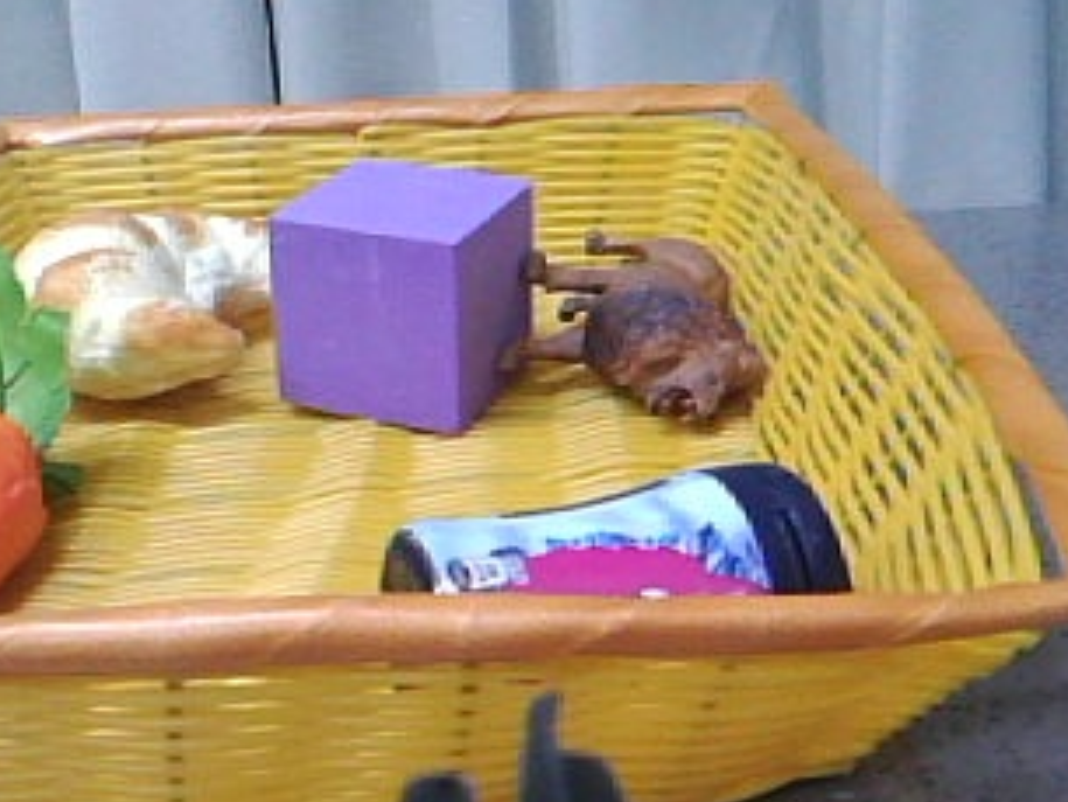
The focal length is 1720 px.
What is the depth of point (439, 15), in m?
0.76
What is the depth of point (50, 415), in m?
0.44
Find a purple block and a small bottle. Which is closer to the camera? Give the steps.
Purple block: at (400, 260), depth ≈ 47.5 cm
Small bottle: at (719, 530), depth ≈ 30.9 cm
Depths: 30.9 < 47.5
Answer: small bottle
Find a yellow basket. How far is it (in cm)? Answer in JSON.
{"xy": [197, 688], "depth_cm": 26.2}
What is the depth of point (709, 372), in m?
0.48
